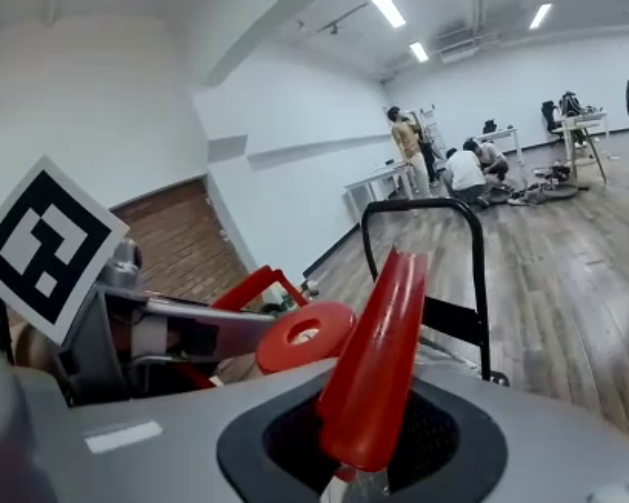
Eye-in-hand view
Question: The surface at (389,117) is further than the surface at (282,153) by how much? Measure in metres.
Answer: 0.46

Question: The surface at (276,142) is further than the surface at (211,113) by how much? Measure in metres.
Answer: 0.84

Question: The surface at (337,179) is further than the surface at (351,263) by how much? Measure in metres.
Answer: 0.89

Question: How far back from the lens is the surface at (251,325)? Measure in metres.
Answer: 0.16

